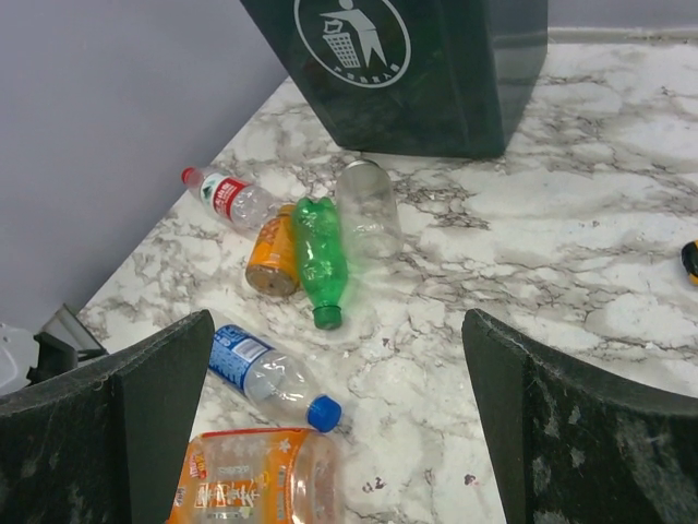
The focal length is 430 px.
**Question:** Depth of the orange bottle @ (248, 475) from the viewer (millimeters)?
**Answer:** Somewhere near 355 mm.

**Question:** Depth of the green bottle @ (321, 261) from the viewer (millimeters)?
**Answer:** Somewhere near 479 mm.

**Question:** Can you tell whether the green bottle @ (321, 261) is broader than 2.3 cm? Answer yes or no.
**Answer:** Yes

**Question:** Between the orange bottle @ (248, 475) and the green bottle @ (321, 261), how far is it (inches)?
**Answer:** approx 8.8 in

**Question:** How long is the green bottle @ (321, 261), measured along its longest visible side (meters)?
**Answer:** I'd put the green bottle @ (321, 261) at 0.158 m.

